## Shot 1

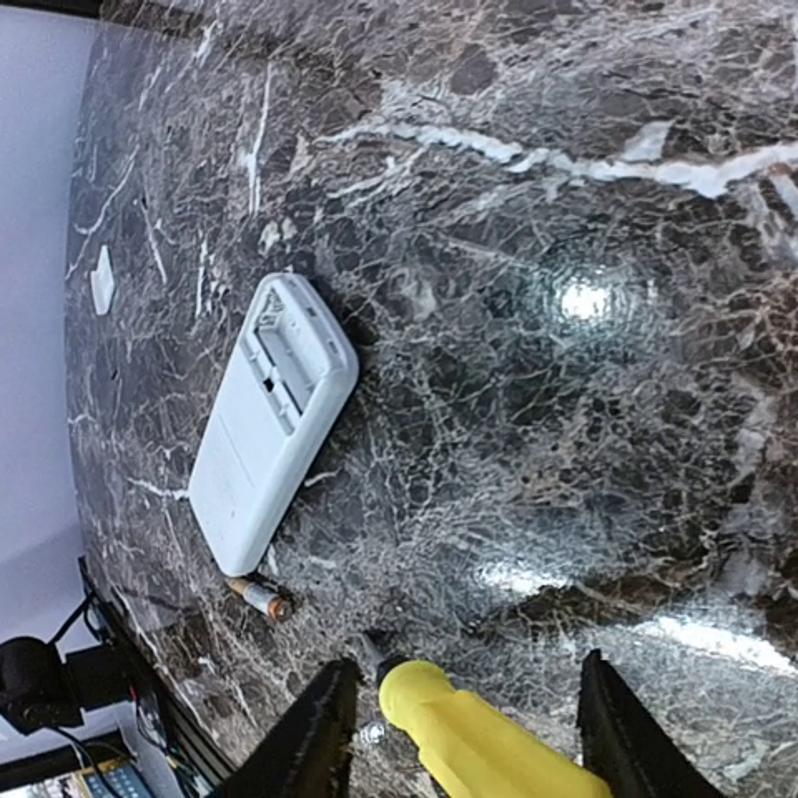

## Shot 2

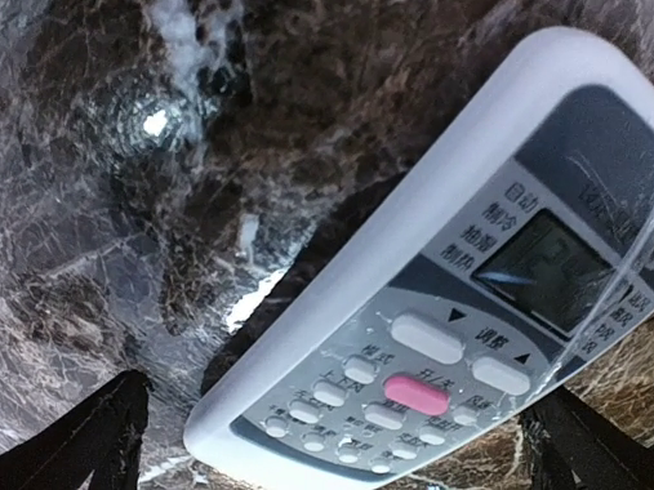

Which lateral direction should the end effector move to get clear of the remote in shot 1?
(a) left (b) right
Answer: b
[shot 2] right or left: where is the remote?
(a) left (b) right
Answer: b
